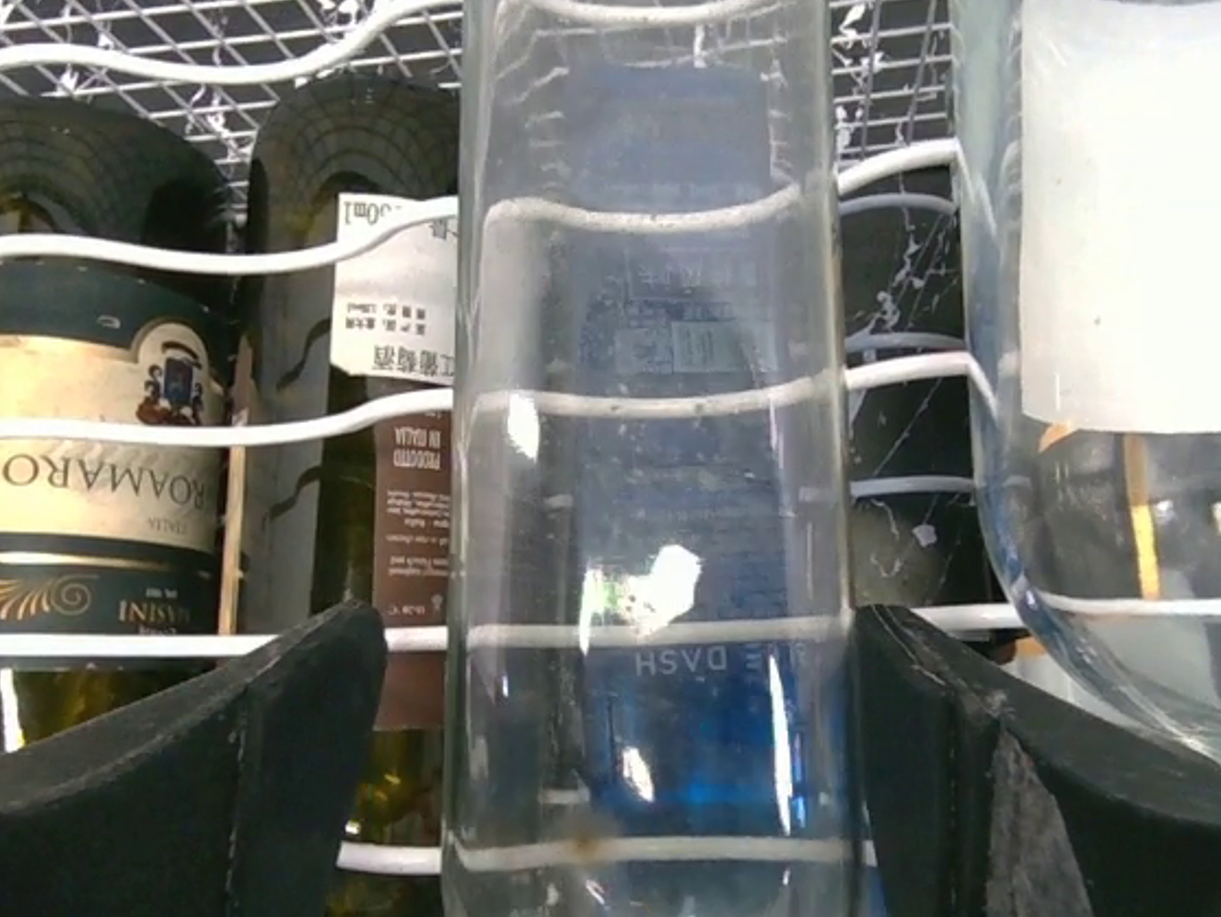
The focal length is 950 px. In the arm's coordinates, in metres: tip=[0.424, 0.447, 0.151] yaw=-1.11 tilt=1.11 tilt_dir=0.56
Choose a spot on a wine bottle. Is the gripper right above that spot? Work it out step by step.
Wine bottle: at (49, 535)
Spot straight below the gripper: (616, 625)
Error right in the picture ≈ -0.149 m
Error up in the picture ≈ 0.029 m
Picture right, in the arm's axes = (cos(yaw), sin(yaw)) = (cos(-1.11), sin(-1.11)) = (0.445, -0.896)
Picture up, in the arm's axes = (-sin(yaw), cos(yaw)) = (0.896, 0.445)
Move = error right × picture right + error up × picture up = -0.149 × (0.445, -0.896) + 0.029 × (0.896, 0.445) = (-0.040, 0.146) m
New position = tip + move = (0.424, 0.447) + (-0.040, 0.146) = (0.384, 0.593) m
Length of the move = √((-0.040)² + 0.146²) = 0.151 m
Lined up (within 0.02 m)? 0.151 ≥ 0.02, so no
